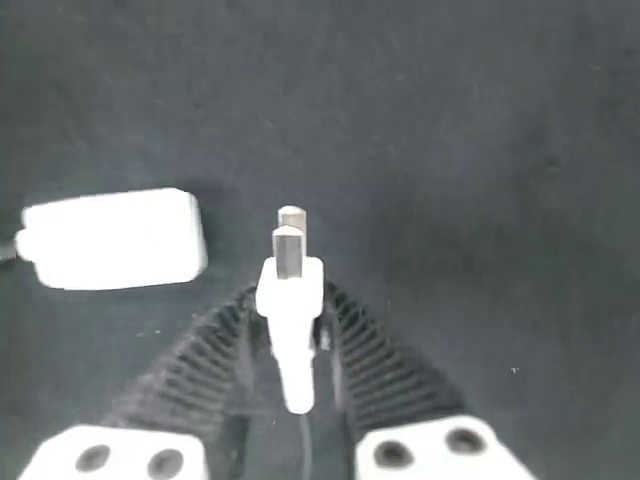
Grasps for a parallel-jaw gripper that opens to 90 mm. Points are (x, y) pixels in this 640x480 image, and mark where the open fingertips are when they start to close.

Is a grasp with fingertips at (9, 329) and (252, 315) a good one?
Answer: No

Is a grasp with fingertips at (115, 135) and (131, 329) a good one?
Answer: Yes

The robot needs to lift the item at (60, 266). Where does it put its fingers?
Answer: [[113, 162], [129, 306]]

